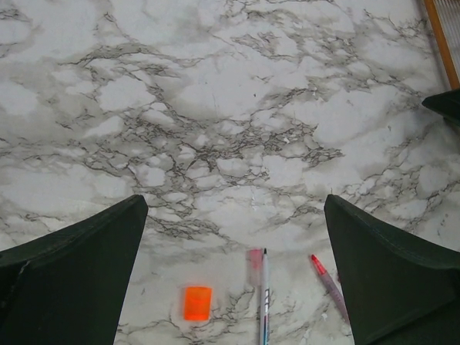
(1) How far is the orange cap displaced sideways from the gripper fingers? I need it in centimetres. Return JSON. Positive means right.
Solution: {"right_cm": -4.7}
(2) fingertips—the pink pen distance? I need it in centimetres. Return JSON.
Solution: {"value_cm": 27.8}
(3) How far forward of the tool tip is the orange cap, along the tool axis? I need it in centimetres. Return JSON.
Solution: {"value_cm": 1.3}
